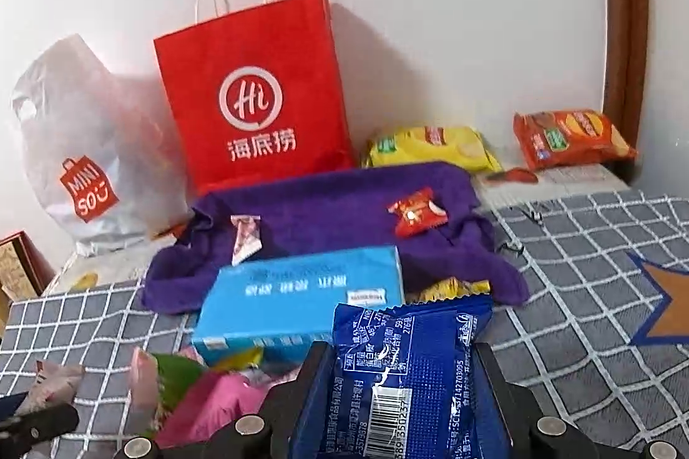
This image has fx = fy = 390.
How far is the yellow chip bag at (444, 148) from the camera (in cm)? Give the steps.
Physical size ≈ 16.9 cm
Endpoints: (369, 144), (489, 151)
Size in the image = √((489 − 369)² + (151 − 144)²) = 120 px
Depth = focal length × physical size ÷ size in the image = 390 × 16.9 ÷ 120 = 54.9 cm
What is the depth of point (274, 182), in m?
0.488
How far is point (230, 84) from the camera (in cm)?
41.1
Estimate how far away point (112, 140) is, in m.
0.380
